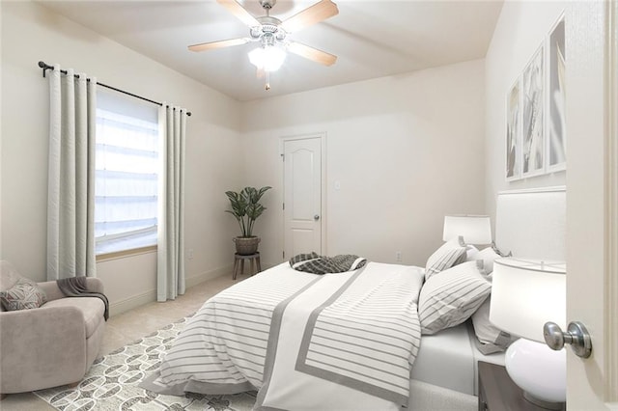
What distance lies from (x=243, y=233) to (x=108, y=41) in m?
2.86

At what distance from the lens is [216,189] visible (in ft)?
14.9

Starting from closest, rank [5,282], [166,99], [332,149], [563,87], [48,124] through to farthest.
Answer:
1. [563,87]
2. [5,282]
3. [48,124]
4. [166,99]
5. [332,149]

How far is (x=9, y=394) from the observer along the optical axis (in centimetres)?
182

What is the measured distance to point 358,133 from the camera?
4211 mm

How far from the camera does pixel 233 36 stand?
9.79ft

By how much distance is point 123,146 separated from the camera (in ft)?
10.6

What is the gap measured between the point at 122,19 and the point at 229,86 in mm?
1686

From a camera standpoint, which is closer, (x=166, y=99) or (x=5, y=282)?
(x=5, y=282)

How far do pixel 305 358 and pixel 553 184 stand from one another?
57.9 inches

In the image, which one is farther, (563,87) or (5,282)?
(5,282)

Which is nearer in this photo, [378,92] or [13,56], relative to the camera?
[13,56]

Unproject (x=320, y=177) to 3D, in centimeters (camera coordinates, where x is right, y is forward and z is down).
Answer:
(17, 451, -43)

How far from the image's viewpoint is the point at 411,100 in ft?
12.8

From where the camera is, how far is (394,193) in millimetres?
4020

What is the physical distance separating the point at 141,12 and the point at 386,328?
3.16m

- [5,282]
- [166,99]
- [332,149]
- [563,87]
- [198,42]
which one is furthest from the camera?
[332,149]

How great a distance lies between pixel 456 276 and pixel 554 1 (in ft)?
4.67

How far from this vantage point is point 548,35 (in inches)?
57.4

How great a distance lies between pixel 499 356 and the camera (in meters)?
1.35

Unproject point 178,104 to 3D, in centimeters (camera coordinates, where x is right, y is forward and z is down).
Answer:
(-168, 384, -129)

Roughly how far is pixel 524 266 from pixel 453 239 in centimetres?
191

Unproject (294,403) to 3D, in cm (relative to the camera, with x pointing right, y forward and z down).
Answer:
(-8, 151, 100)
